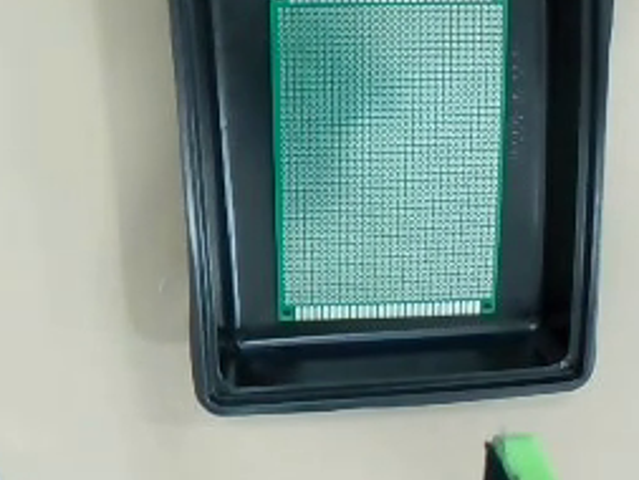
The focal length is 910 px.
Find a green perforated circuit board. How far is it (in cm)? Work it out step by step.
Position in the image: (387, 69)
Endpoints: (276, 152), (503, 152)
Span in pixels = 503 - 276 = 227 px
Physical span ≈ 7.9 cm
Distance from the camera = focal length * physical span / span in pixels = 910 * 7.9 / 227 = 31.7 cm
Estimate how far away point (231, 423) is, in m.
0.345
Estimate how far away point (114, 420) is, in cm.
34.6
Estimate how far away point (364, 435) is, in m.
0.345
